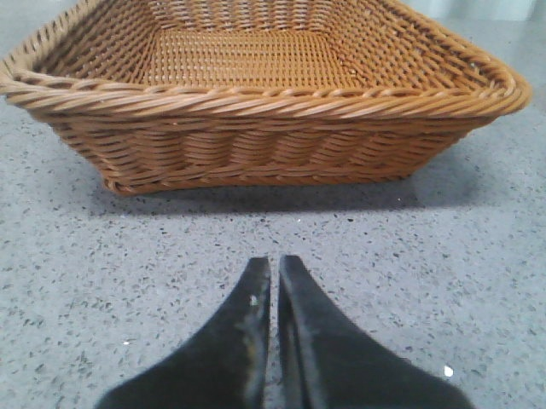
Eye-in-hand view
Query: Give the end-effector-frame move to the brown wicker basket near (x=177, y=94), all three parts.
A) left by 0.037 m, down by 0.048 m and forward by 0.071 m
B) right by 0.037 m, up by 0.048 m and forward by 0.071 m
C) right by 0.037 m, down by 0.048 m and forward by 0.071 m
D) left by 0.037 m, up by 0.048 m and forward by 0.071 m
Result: D)
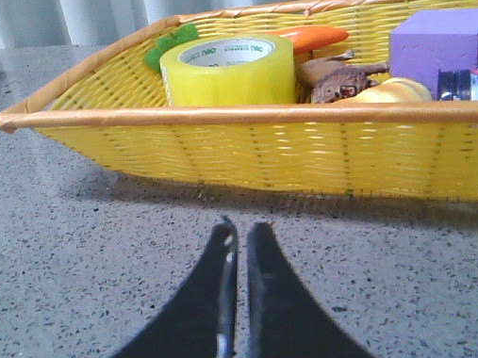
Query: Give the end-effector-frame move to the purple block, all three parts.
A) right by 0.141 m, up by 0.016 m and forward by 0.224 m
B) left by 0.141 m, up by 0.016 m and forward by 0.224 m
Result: A)
